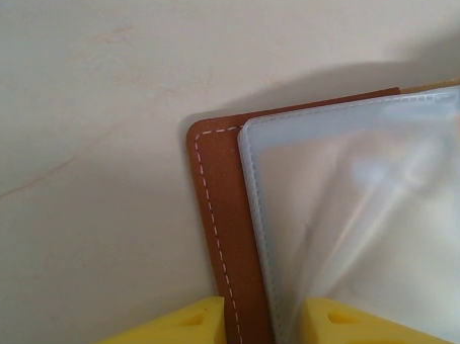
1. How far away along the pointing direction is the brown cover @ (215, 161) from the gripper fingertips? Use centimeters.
1.7cm
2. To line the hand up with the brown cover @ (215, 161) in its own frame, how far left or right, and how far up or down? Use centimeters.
left 1.2cm, up 3.3cm
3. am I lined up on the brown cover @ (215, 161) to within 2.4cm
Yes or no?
no
